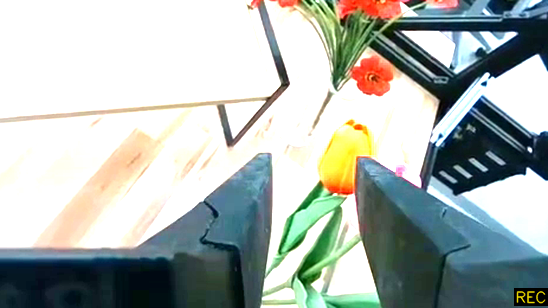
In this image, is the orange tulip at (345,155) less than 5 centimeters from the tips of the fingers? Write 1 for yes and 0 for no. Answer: 0
